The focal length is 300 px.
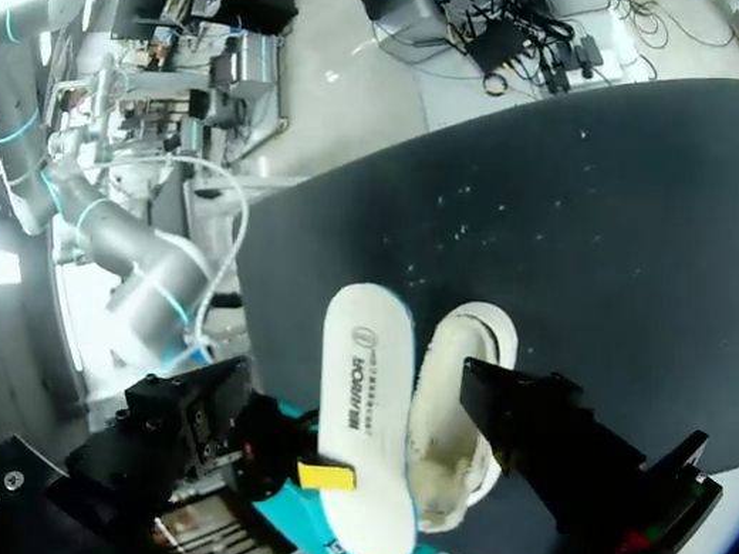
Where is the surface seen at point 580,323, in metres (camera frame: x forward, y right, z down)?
(0.215, 0.186, 0.043)

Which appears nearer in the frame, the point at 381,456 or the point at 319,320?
the point at 381,456

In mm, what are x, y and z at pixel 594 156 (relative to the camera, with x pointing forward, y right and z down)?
(180, 186, -93)

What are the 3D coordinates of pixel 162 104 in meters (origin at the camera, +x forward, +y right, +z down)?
(2.535, -2.474, -2.061)

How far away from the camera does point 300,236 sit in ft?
1.509

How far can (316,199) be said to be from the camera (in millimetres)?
420

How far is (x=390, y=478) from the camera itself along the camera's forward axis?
0.162 meters

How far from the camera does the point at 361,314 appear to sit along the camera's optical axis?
173 millimetres

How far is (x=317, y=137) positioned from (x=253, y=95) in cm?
68.1

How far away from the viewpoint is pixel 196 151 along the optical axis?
8.256 ft

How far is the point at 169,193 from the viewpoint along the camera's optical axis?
47.03 inches

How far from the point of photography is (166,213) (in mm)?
1300

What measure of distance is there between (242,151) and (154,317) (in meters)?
2.006

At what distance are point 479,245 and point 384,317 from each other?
6.00 inches

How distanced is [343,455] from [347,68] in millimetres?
1534

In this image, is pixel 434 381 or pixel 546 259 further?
pixel 434 381

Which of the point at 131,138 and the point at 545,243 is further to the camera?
the point at 131,138

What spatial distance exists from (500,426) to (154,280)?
0.361 m

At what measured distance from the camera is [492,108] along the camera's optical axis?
777mm

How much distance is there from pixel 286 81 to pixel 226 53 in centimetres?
45.4

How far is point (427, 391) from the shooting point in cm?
27.0

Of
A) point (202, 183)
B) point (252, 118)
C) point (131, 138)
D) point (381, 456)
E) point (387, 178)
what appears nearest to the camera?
point (381, 456)

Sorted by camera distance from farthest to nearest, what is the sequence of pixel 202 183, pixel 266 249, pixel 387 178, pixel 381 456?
pixel 202 183
pixel 266 249
pixel 387 178
pixel 381 456
